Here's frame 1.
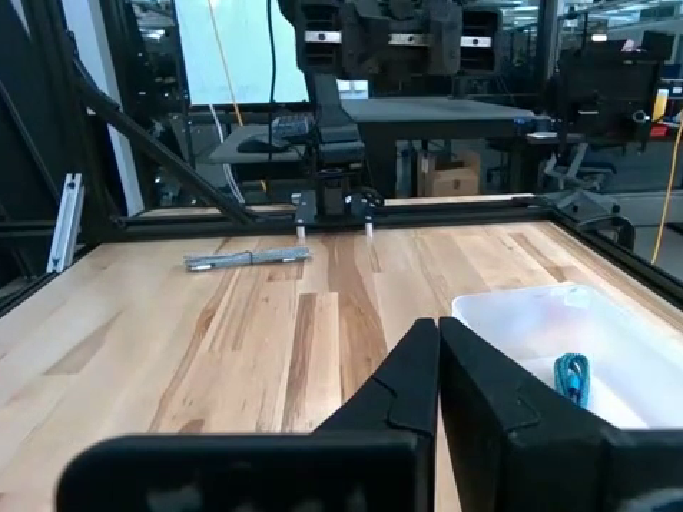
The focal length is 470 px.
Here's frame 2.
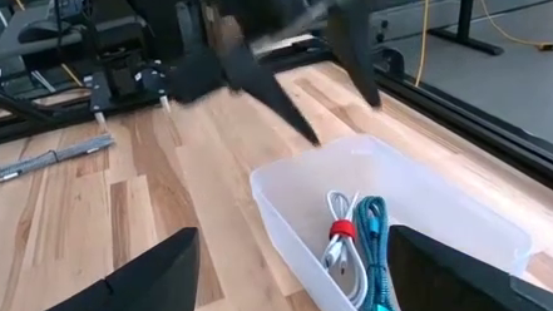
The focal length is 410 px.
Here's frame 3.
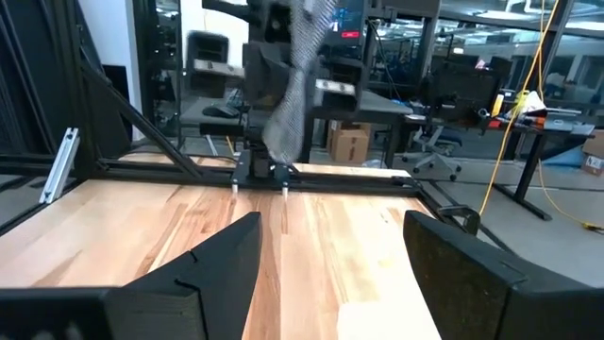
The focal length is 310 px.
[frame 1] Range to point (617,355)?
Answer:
Approximately 14.5 inches.
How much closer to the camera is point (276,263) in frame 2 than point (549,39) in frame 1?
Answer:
112.1 inches.
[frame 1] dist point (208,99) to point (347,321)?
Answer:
Approximately 106.6 inches.
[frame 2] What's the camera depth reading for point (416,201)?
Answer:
Approximately 14.3 inches.
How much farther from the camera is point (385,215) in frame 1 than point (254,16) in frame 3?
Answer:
15.5 inches.
